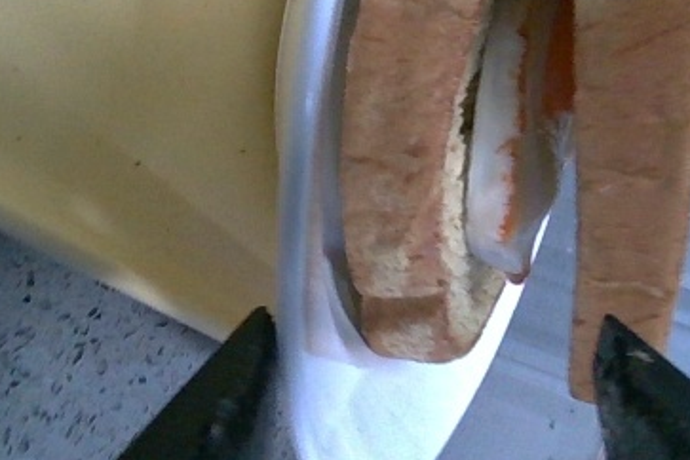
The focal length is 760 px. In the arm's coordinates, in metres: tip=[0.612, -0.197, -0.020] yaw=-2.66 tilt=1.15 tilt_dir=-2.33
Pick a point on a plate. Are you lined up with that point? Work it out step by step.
Plate: pixel (373, 417)
Going straight down, the gripper lands at: (161, 282)
Offset right in the image ≈ 0.041 m
Offset up in the image ≈ -0.040 m
Image right, in the arm's axes = (cos(yaw), sin(yaw)) = (cos(-2.66), sin(-2.66)) = (-0.886, -0.463)
Image up, in the arm's axes = (-sin(yaw), cos(yaw)) = (0.463, -0.886)
Move = offset right * image right + offset up * image up = 0.041 * (-0.886, -0.463) + (-0.040) * (0.463, -0.886) = (-0.055, 0.016) m
New position = tip + move = (0.612, -0.197) + (-0.055, 0.016) = (0.557, -0.181) m
Length of the move = sqrt((-0.055)^2 + 0.016^2) = 0.057 m
Lined up (within 0.02 m)? 0.057 >= 0.02, so no
